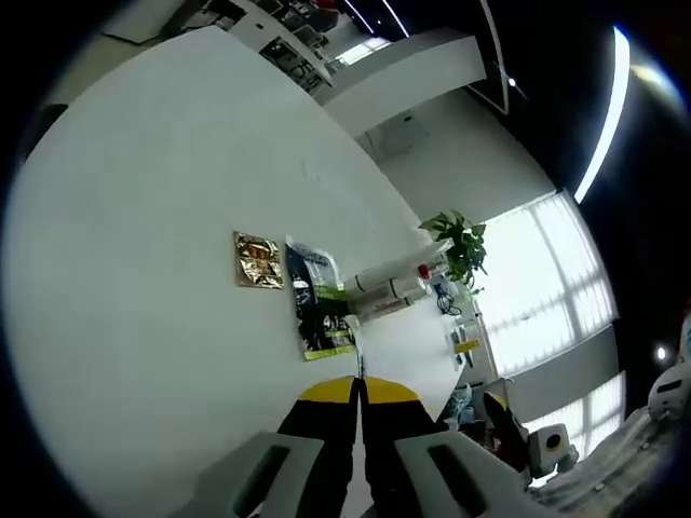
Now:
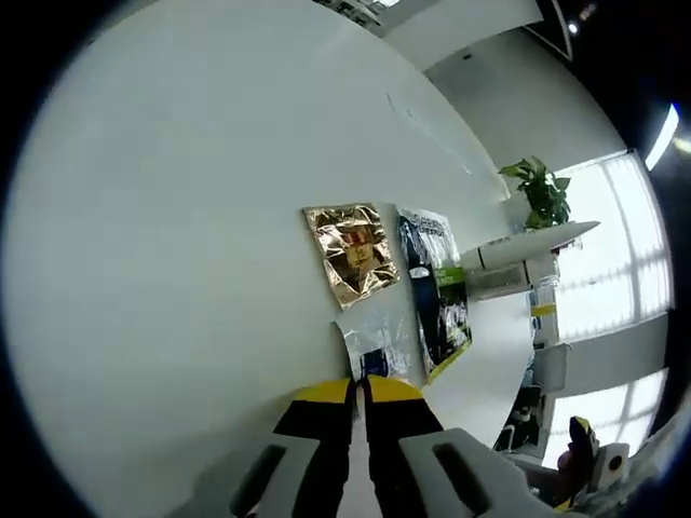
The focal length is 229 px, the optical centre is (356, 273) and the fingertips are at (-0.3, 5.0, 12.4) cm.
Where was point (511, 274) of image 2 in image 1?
[381, 291]
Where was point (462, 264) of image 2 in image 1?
[344, 288]
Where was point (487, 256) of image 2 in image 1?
[362, 280]
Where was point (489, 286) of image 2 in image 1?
[366, 302]
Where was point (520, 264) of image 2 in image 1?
[388, 283]
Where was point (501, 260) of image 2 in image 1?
[373, 281]
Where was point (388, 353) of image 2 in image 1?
[268, 331]
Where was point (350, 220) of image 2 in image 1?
[258, 245]
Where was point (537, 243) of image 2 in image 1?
[400, 265]
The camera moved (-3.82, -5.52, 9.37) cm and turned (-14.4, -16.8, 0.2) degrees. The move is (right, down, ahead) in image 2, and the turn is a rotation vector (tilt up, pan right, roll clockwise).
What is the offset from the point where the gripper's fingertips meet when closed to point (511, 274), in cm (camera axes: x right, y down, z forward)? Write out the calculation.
Same point in image 1: (381, 291)
Lens distortion: too large to triangulate
Estimated depth ≈ 20.2 cm
Right of the camera ≈ 16.4 cm
Down from the camera ≈ 0.2 cm
From the fingertips = (right, down, depth) − fingertips = (16.4, 0.2, 20.2) − (-0.3, 5.0, 12.4) = (16.7, -4.8, 7.8) cm
If I closed now, would that point be between the fingertips? no
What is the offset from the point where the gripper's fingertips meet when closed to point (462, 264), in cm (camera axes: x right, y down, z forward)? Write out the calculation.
Same point in image 1: (344, 288)
Lens distortion: too large to triangulate
Estimated depth ≈ 24.6 cm
Right of the camera ≈ 12.4 cm
Down from the camera ≈ -1.0 cm
From the fingertips = (right, down, depth) − fingertips = (12.4, -1.0, 24.6) − (-0.3, 5.0, 12.4) = (12.7, -6.0, 12.2) cm
If I closed now, would that point be between the fingertips? no
